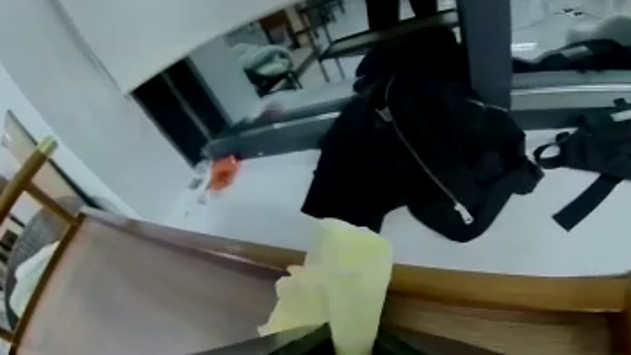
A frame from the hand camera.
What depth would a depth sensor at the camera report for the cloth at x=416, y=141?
Approx. 44.8 cm.

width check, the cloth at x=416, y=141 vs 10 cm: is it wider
Yes.

